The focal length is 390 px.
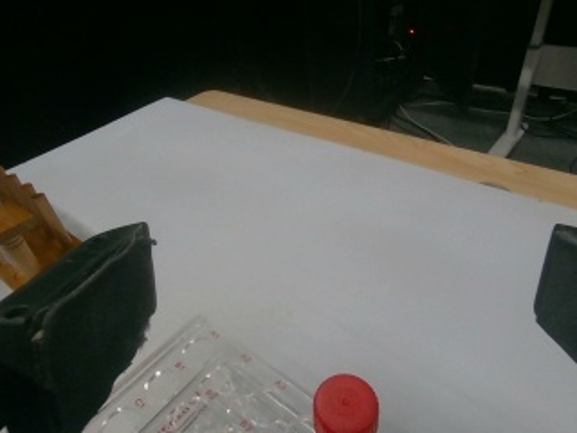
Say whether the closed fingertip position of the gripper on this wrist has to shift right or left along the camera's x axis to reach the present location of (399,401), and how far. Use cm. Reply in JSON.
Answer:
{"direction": "right", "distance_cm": 5.7}

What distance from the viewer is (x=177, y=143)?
555 millimetres

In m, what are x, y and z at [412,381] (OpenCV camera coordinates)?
(0.081, 0.108, 0.253)

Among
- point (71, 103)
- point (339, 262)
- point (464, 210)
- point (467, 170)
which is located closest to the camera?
point (339, 262)

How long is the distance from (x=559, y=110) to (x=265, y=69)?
1.367 meters

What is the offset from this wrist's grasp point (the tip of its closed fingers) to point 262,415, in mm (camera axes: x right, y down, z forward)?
(-25, 85, 68)

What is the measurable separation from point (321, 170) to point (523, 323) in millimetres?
264

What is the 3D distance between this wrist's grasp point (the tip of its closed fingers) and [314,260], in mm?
240

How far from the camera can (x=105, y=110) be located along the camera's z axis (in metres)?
1.268

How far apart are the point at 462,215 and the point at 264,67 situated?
150.5 cm

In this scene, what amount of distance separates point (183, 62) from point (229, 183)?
3.880ft

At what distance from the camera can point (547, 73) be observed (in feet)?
4.712

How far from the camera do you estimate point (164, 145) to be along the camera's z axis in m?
0.556

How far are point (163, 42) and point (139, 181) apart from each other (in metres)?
1.076

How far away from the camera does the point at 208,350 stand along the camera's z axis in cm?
21.0

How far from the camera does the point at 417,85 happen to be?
2.090m

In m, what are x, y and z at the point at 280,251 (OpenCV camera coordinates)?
(-0.007, 0.032, 0.364)

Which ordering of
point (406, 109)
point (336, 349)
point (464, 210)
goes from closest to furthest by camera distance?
1. point (336, 349)
2. point (464, 210)
3. point (406, 109)

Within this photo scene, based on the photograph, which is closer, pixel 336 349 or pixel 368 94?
pixel 336 349

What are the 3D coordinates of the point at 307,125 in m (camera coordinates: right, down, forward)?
(0.029, -0.139, 0.596)

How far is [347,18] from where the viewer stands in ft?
4.704

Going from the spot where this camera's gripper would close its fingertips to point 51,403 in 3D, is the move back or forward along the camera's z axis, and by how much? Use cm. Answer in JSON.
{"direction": "back", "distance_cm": 5.3}

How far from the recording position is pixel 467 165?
47.3 centimetres

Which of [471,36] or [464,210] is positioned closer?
[464,210]

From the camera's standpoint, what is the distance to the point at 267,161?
491mm

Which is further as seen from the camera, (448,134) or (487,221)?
(448,134)

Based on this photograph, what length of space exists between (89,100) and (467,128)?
59.72 inches
